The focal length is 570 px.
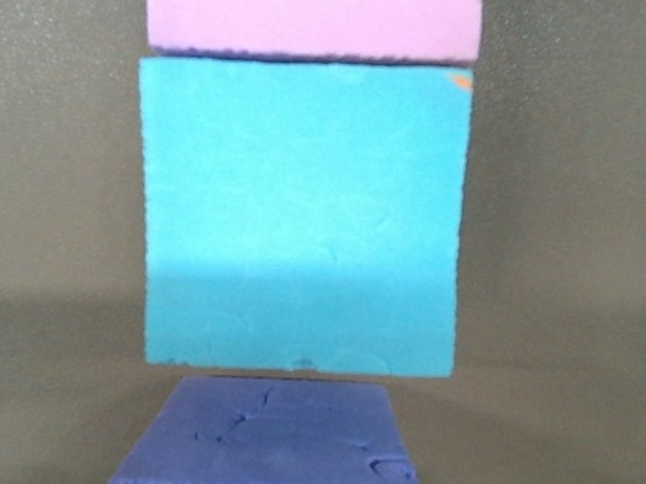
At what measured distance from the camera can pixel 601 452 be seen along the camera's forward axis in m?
0.170

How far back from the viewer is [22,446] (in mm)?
171

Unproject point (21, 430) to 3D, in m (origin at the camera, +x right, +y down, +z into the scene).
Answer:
(-0.095, 0.059, 0.170)

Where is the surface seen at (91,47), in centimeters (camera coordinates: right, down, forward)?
(-6.5, -5.4, 16.0)

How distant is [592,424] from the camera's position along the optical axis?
0.169 m

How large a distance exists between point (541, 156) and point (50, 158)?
14.0 centimetres

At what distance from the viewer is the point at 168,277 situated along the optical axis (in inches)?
4.21

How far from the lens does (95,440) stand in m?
0.170

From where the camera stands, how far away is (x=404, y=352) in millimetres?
107

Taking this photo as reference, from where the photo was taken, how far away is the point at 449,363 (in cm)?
10.7

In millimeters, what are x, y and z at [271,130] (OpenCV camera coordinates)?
(-9, -20, 106)

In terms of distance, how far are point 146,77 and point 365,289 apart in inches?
2.20

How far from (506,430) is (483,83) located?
10.2 centimetres

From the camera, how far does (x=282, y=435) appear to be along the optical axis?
0.129 metres

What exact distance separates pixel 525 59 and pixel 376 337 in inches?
3.85

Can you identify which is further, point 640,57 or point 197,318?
point 640,57

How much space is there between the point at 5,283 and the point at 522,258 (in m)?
0.153

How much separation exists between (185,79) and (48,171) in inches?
3.15

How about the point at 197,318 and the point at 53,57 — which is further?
the point at 53,57

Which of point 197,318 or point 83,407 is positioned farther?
point 83,407

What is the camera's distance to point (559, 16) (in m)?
0.159
